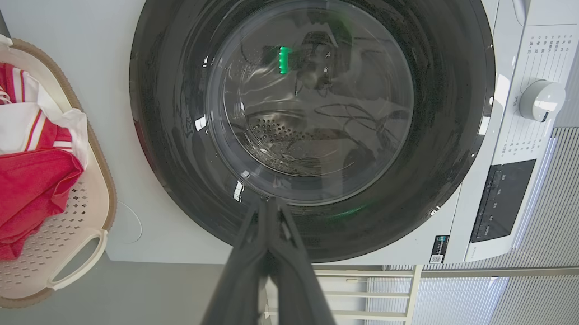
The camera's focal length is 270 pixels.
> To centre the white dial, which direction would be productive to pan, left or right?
right
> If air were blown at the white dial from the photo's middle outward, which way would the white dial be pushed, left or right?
right
